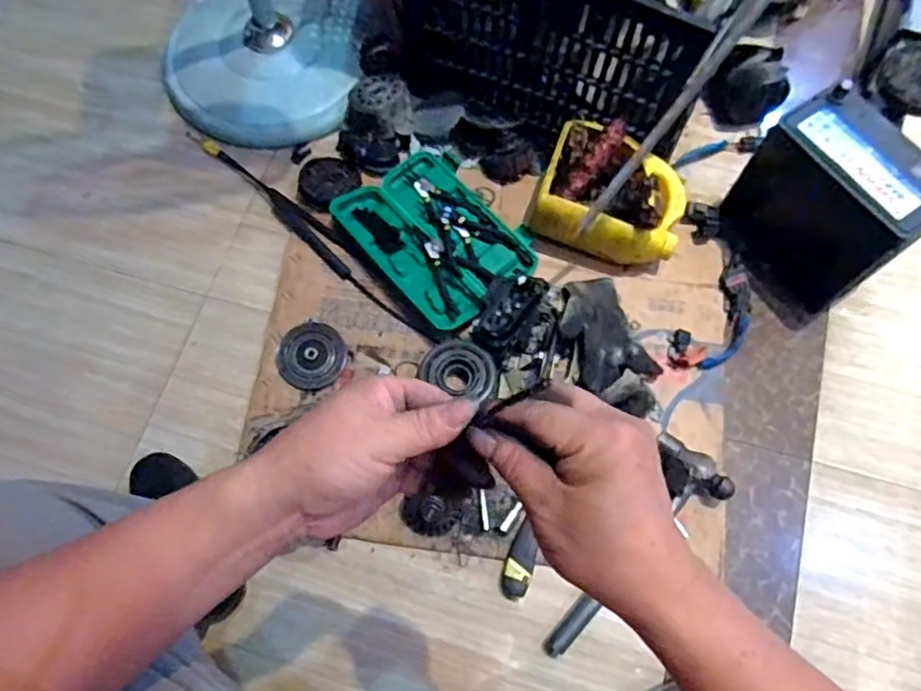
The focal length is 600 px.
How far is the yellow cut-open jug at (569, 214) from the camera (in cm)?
91.4
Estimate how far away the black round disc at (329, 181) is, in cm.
99.8
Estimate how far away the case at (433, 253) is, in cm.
95.9
